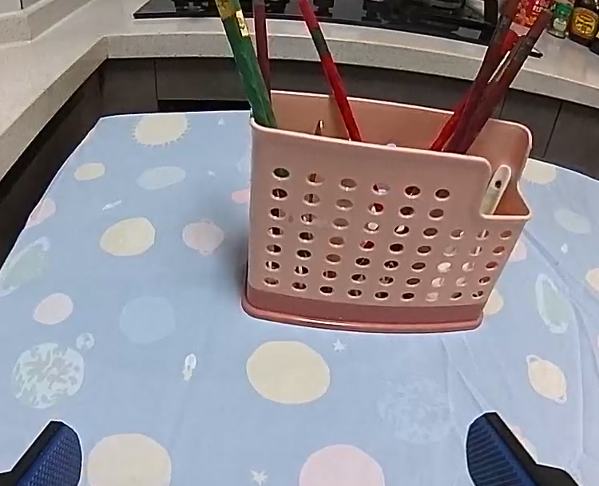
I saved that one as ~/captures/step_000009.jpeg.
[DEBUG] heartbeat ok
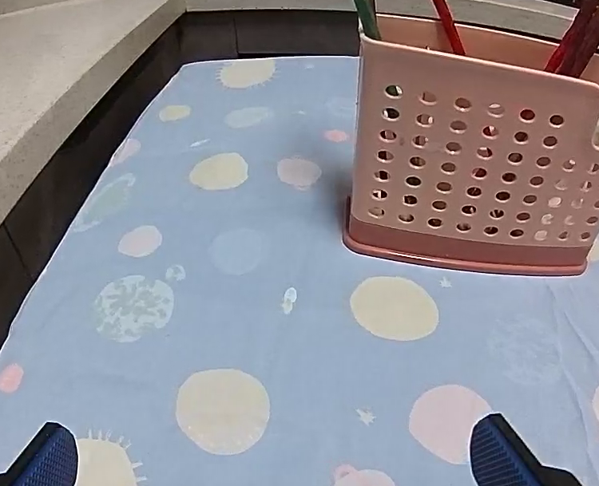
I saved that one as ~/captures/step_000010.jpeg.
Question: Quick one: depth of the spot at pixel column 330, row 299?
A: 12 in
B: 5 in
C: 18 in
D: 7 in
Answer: A

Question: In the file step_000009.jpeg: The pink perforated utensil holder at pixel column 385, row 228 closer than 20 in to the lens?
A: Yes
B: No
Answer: A

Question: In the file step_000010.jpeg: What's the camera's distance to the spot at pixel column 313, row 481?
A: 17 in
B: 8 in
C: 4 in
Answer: B

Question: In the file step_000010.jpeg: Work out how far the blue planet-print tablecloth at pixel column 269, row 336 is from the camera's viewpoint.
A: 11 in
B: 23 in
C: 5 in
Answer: A

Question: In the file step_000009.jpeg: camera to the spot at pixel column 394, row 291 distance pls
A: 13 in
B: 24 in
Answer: A

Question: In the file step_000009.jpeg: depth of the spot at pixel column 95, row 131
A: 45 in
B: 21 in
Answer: B

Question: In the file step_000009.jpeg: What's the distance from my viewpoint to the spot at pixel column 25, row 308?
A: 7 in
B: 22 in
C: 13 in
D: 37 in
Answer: C

